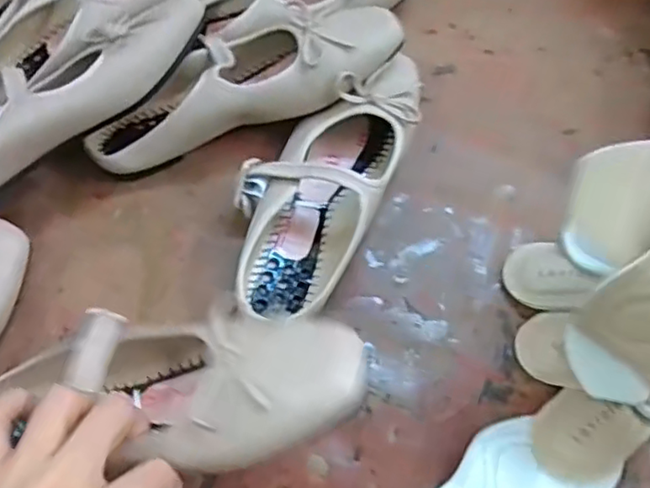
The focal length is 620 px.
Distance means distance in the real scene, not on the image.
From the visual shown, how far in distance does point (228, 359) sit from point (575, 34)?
1.503 feet

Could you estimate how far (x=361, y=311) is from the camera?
1.447 ft

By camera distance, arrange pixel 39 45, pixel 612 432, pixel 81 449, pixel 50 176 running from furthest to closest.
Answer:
pixel 39 45
pixel 50 176
pixel 612 432
pixel 81 449

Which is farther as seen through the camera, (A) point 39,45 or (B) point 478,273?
(A) point 39,45

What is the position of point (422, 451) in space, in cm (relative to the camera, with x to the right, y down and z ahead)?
(6.3, 13.4, 40.2)

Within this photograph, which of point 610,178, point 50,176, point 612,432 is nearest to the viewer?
point 610,178

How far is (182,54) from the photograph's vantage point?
44.5 centimetres

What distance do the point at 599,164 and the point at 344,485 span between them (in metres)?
0.242

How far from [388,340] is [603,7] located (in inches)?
15.77

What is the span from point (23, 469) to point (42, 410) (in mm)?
25

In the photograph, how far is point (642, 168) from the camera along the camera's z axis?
1.001 ft

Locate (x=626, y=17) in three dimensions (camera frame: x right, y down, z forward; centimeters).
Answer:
(28.2, -21.2, 58.7)

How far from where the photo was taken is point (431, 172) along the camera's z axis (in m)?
0.500

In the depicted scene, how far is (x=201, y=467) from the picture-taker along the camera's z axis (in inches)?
11.41

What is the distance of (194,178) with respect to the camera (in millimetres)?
484

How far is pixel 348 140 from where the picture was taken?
0.496 meters

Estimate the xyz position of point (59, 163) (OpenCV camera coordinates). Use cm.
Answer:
(-19.5, -5.9, 45.7)

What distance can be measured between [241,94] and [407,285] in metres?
0.181

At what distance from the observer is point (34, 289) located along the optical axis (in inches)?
17.02

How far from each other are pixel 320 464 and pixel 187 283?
0.519ft

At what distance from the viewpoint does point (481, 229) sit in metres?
0.479

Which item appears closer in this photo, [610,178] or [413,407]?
[610,178]

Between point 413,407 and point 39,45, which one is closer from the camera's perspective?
point 413,407
